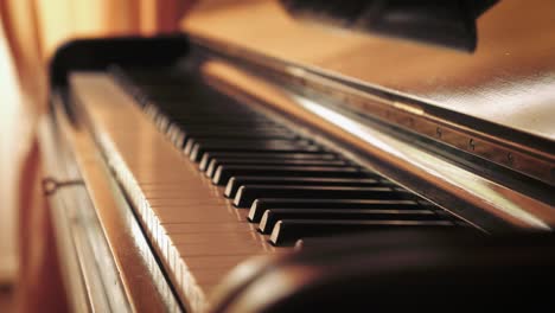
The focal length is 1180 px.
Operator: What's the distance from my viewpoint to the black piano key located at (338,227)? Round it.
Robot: roughly 54 cm
